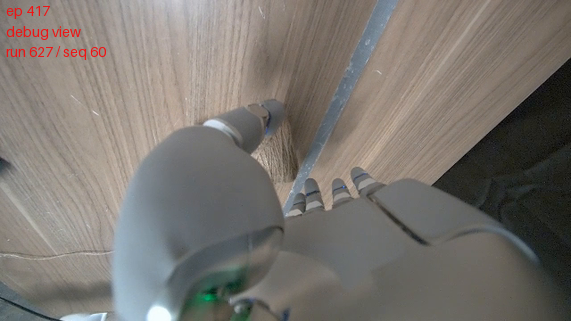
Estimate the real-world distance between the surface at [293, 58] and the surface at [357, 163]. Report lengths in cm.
Around 18.1 cm, point to point.

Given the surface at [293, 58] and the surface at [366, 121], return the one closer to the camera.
The surface at [293, 58] is closer.

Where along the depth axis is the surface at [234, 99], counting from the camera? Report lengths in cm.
It's 21.0 cm away.

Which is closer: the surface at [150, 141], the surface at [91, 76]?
That's the surface at [91, 76].

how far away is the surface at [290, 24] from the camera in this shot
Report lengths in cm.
17.5 cm.

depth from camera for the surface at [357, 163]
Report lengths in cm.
That's 30.7 cm.

